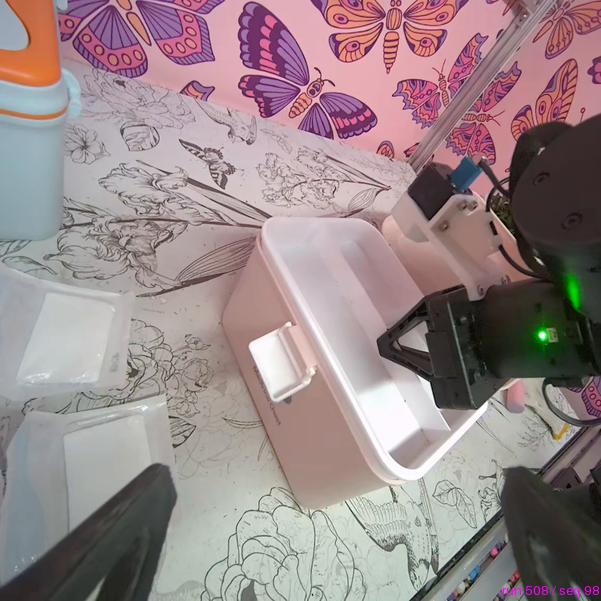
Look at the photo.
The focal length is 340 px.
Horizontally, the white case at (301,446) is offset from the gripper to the left.
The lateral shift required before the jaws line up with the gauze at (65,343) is 22.2 cm to the left.
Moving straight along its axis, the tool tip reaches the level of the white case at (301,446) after 13.6 cm.
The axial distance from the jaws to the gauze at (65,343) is 16.6 cm.
